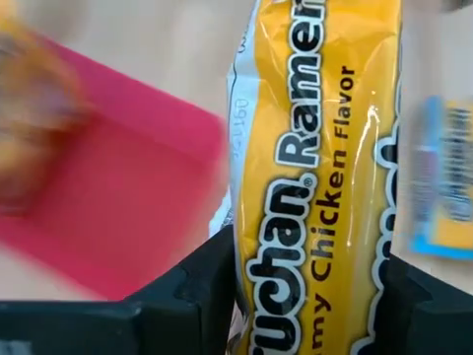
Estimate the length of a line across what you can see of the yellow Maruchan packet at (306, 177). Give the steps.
Real size ≈ 3.4 cm
Endpoints: (231, 177), (395, 177)
Size in the image = 395 - 231 = 164 px
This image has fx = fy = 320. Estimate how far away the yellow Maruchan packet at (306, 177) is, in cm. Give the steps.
Distance = focal length × real size / size in the image = 320 × 3.4 / 164 = 6.6 cm
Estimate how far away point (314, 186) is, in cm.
6.3
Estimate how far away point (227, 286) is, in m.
0.080
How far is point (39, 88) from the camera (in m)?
0.213
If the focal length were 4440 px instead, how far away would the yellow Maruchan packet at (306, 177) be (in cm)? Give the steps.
Distance = focal length × real size / size in the image = 4440 × 3.4 / 164 = 92.0 cm
